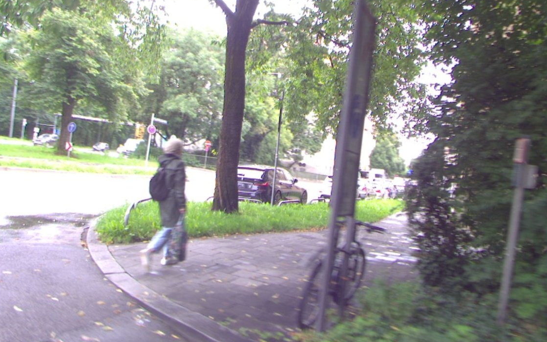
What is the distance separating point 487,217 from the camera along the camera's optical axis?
17.0 ft

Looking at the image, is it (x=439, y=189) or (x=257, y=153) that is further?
(x=257, y=153)

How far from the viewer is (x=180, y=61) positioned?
149 ft

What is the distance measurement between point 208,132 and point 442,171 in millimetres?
45285

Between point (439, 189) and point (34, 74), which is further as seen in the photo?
point (34, 74)

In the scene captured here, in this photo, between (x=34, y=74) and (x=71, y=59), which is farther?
(x=34, y=74)

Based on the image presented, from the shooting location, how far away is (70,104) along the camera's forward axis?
109 ft

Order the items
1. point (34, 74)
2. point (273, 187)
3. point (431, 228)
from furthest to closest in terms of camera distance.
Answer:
1. point (34, 74)
2. point (273, 187)
3. point (431, 228)

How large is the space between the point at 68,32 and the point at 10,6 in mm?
32290

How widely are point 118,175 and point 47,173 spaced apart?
3778mm

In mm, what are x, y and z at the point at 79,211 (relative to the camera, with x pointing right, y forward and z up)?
(-4319, 10602, -869)

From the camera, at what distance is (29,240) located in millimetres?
33724

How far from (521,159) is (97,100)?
114 feet

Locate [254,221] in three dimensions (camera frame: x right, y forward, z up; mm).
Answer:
(-413, 10377, -1035)

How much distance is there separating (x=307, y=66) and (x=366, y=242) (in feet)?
23.7

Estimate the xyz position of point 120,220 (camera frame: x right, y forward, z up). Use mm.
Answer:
(-2646, 8274, -820)

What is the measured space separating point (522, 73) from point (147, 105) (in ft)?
155

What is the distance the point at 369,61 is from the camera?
15.3 feet

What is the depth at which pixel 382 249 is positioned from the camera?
9.91m

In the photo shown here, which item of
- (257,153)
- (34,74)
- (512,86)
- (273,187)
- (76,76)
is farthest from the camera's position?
(257,153)

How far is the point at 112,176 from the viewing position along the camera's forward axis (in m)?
20.9

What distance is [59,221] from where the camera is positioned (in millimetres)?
8973

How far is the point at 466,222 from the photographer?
21.6ft
